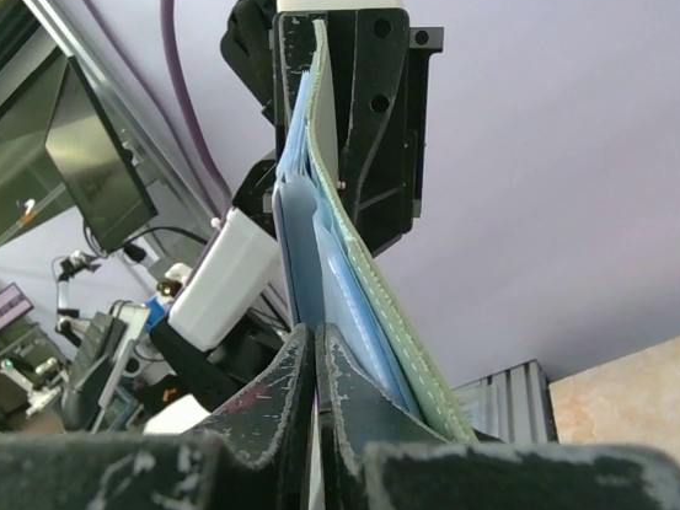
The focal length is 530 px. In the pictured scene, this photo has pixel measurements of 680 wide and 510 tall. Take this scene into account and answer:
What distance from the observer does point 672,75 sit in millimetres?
591

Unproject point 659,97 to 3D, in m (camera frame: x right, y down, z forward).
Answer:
(0.360, -0.177, 0.602)

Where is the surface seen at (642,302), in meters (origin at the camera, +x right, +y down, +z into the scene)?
(0.401, 0.064, 0.707)

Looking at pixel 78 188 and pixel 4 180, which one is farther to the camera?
pixel 4 180

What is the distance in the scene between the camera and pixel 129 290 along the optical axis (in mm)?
3803

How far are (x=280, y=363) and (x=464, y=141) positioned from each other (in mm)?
615

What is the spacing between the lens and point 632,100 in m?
0.610

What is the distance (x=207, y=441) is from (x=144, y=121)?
2.619ft

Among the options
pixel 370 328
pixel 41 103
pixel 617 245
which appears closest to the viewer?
pixel 370 328

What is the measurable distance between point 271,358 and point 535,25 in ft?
1.545

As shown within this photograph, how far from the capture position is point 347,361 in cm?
11.1

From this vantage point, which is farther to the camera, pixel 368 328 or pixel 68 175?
pixel 68 175

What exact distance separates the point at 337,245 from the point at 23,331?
3803 millimetres

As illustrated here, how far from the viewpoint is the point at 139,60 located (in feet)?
2.390

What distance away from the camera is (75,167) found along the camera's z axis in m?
0.767

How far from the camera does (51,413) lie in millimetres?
3082

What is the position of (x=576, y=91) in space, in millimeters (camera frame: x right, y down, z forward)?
(274, -190, 621)

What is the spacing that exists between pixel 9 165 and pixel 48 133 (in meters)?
3.976

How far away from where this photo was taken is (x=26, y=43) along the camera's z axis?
3736 millimetres

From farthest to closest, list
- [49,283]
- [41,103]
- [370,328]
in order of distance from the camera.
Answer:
[41,103] > [49,283] > [370,328]

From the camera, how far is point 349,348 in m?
0.120

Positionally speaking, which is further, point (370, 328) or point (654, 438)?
point (654, 438)

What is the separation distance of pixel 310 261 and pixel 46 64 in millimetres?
4479
